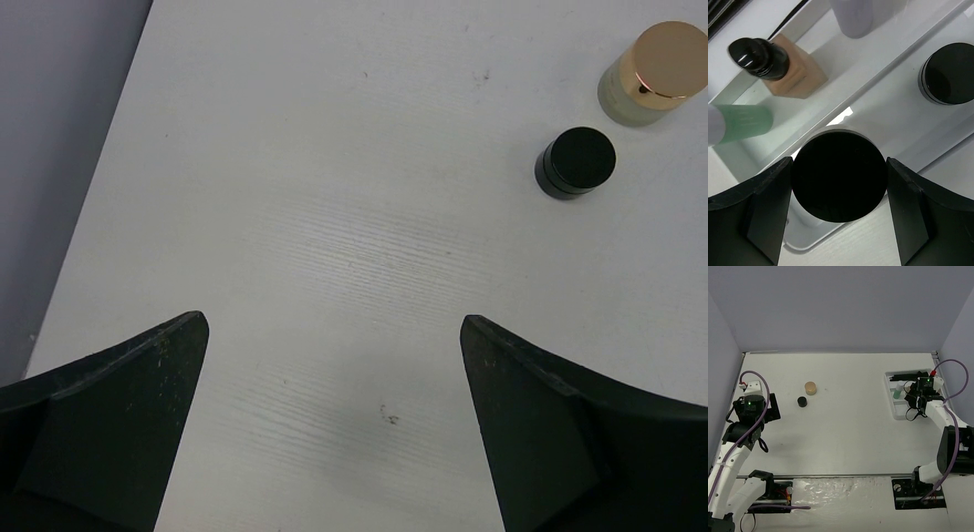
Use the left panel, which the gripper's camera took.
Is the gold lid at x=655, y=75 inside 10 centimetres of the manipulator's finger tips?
No.

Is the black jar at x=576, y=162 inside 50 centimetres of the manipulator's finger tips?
Yes.

